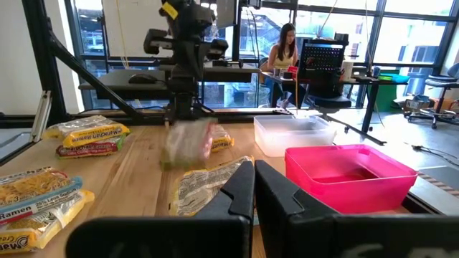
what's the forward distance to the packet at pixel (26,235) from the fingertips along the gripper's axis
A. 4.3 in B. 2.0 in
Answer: A
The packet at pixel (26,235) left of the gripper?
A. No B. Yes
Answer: B
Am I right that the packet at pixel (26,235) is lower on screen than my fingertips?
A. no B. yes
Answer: B
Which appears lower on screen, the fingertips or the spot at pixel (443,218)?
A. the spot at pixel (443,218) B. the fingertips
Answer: A
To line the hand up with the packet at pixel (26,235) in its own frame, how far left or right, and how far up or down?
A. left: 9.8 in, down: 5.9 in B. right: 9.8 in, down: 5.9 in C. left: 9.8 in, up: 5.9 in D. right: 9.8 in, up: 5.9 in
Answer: A
